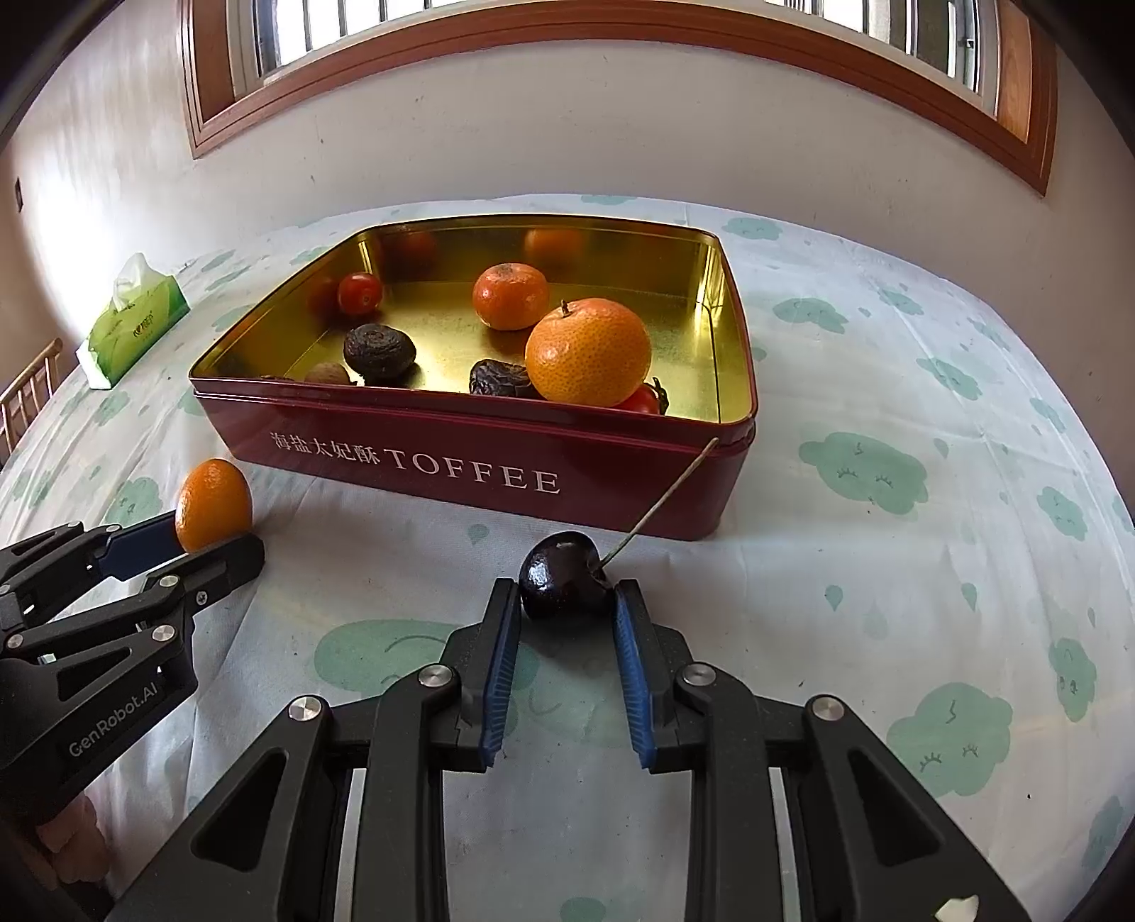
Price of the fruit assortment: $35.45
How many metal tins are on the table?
There is one metal tin on the table.
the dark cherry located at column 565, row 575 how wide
2.3 centimeters
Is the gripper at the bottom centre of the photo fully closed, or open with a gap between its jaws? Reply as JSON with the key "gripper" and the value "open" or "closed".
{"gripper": "open"}
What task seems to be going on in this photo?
Pieces of fruit are being picked up with grippers and sorted into or out of a metal tin.
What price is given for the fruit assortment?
The fruit assortment is priced at $35.45.
